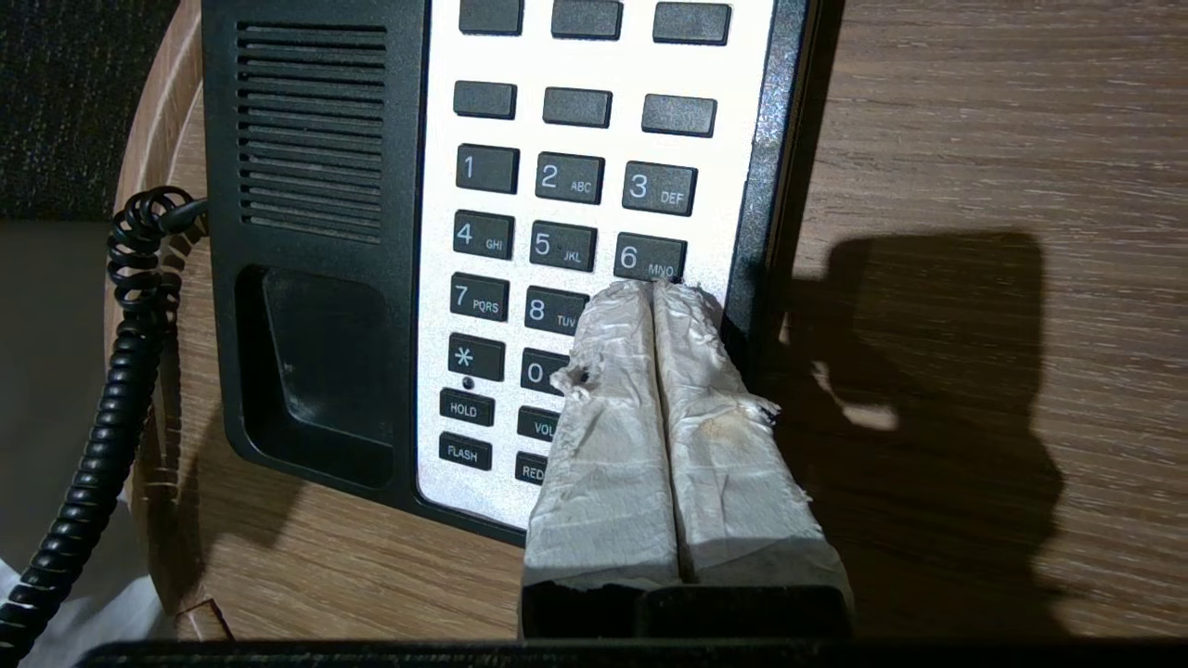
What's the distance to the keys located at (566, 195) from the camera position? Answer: Approx. 13.1 cm
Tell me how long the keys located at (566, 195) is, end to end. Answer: Approx. 1.5 cm
